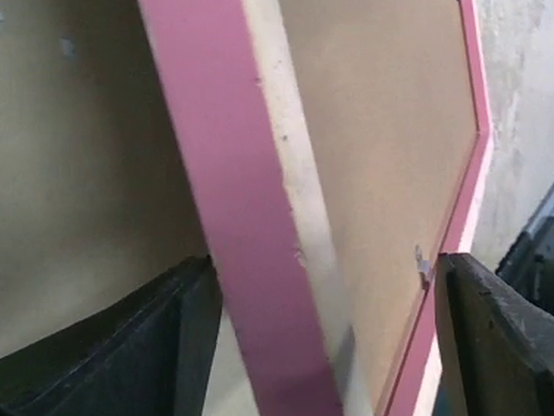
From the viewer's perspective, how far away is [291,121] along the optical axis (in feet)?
0.39

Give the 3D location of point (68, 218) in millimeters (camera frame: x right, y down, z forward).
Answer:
(-59, 2, 193)

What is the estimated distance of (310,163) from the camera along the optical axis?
12.3 centimetres

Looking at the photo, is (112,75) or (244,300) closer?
(244,300)

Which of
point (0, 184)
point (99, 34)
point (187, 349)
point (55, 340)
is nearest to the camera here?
point (55, 340)

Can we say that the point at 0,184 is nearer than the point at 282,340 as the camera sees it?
No

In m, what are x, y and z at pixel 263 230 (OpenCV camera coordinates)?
(-0.002, 0.004, 0.120)

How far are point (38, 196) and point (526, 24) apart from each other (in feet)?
1.65

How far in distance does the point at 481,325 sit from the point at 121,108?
0.459 ft

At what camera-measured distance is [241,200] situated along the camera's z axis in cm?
11.9

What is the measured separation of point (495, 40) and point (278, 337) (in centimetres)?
42.7

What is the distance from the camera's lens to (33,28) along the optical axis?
0.18 meters

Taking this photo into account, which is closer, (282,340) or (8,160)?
(282,340)

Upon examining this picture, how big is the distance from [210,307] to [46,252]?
69mm

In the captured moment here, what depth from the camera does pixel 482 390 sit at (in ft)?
0.34

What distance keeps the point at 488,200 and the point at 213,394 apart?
30.8 centimetres

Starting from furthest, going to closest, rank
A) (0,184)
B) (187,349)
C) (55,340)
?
(0,184) → (187,349) → (55,340)

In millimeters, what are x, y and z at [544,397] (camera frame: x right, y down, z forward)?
(30, 21, 69)

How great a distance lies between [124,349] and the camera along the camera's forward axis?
96 mm

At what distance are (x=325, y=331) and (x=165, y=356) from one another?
0.103 feet

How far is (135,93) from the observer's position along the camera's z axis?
20.9 centimetres

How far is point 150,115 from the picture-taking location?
0.701ft

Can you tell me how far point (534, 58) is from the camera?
0.57 m
